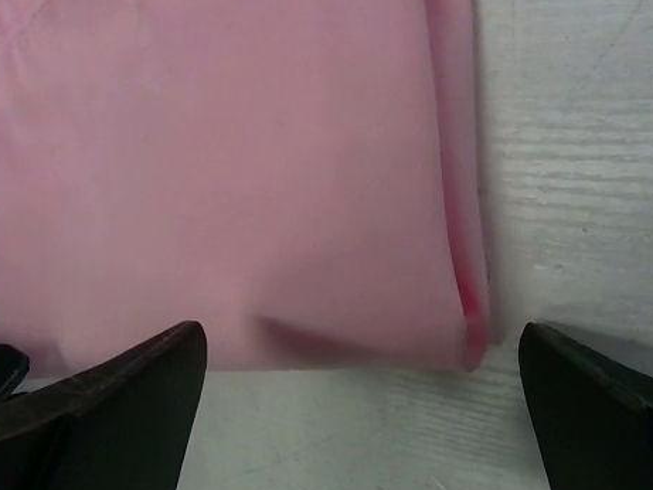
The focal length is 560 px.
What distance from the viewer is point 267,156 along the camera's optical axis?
0.604ft

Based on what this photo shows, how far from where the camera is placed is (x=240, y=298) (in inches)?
7.60

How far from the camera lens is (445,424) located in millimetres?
161

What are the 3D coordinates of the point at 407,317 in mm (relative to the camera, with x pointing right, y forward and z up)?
(23, 158, -21)

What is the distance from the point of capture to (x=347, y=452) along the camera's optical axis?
0.597 feet

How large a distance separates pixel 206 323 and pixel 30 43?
16.2 centimetres

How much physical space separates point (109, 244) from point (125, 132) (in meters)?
0.05

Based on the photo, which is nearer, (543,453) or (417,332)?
(543,453)

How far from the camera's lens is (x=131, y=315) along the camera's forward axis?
22.6 cm

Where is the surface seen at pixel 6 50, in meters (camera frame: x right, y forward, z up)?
(-0.152, 0.275, 0.093)

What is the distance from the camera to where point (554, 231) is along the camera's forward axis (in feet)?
0.46

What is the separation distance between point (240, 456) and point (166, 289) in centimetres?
6.9

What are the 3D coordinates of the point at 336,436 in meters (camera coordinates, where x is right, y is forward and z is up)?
(0.003, 0.184, -0.064)

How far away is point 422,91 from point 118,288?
0.483 ft

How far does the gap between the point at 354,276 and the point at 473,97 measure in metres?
0.06

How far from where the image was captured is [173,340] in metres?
0.13

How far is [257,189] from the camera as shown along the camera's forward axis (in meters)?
0.19

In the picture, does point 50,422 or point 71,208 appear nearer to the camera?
point 50,422

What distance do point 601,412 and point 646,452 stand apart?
0.051ft

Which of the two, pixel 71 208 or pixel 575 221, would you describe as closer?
pixel 575 221

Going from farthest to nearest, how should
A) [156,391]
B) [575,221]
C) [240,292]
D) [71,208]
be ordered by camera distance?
[71,208] > [240,292] > [575,221] > [156,391]

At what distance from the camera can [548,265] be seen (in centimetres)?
14.2

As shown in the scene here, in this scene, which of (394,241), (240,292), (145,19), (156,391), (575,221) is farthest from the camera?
(145,19)
